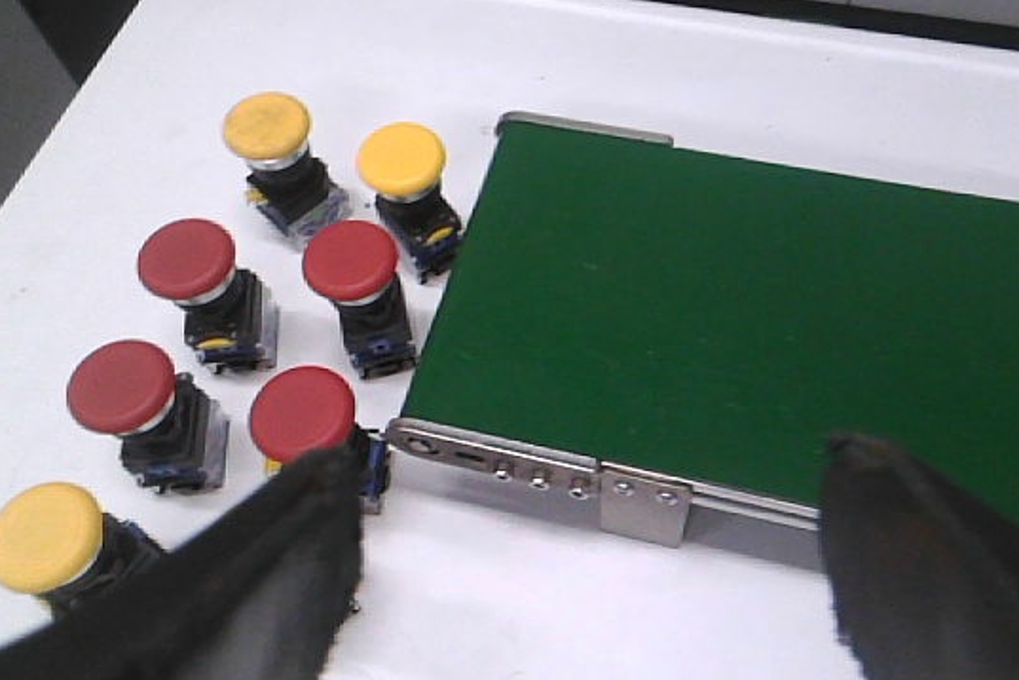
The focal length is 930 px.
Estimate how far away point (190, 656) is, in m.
0.07
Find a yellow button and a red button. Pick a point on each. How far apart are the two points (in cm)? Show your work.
Yellow button: pixel (44, 538), depth ≈ 31.5 cm
Red button: pixel (120, 388), depth ≈ 34.6 cm
Gap in the image plane ≈ 4.8 cm
Depth gap = 34.6 − 31.5 = 3.1 cm
Total distance = √(gap in the image plane² + depth gap²) = √(4.8² + 3.1²) = 5.7 cm
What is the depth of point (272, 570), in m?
0.09
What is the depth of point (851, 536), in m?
0.11
